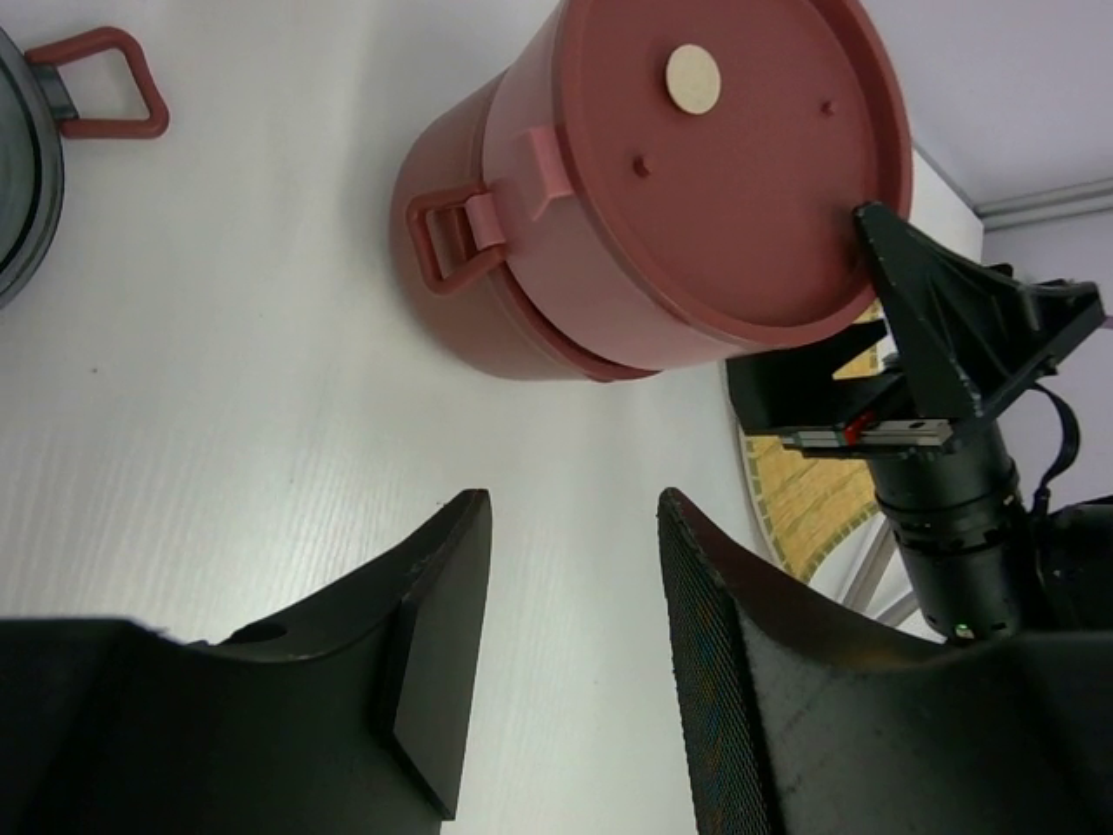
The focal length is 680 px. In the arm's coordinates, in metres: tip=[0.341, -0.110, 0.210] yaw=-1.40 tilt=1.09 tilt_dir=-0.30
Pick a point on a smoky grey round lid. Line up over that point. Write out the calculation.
Smoky grey round lid: pixel (28, 134)
Where the gripper would land: (283, 474)
Offset right in the picture ≈ -0.092 m
Offset up in the picture ≈ 0.118 m
Picture right, in the arm's axes = (cos(yaw), sin(yaw)) = (cos(-1.40), sin(-1.40)) = (0.170, -0.985)
Picture up, in the arm's axes = (-sin(yaw), cos(yaw)) = (0.985, 0.170)
Move = offset right * picture right + offset up * picture up = -0.092 * (0.170, -0.985) + 0.118 * (0.985, 0.170) = (0.101, 0.111) m
Goal = tip + move = (0.341, -0.110) + (0.101, 0.111) = (0.442, 0.001) m
Length of the move = sqrt(0.101^2 + 0.111^2) = 0.150 m
Lined up before the move (within 0.02 m)? 0.150 >= 0.02, so no
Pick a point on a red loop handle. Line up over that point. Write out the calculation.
Red loop handle: pixel (101, 39)
Where the gripper would land: (283, 474)
Offset right in the picture ≈ -0.073 m
Offset up in the picture ≈ 0.161 m
Picture right, in the arm's axes = (cos(yaw), sin(yaw)) = (cos(-1.40), sin(-1.40)) = (0.170, -0.985)
Picture up, in the arm's axes = (-sin(yaw), cos(yaw)) = (0.985, 0.170)
Move = offset right * picture right + offset up * picture up = -0.073 * (0.170, -0.985) + 0.161 * (0.985, 0.170) = (0.146, 0.099) m
Goal = tip + move = (0.341, -0.110) + (0.146, 0.099) = (0.487, -0.011) m
Length of the move = sqrt(0.146^2 + 0.099^2) = 0.176 m
Lined up before the move (within 0.02 m)? 0.176 >= 0.02, so no
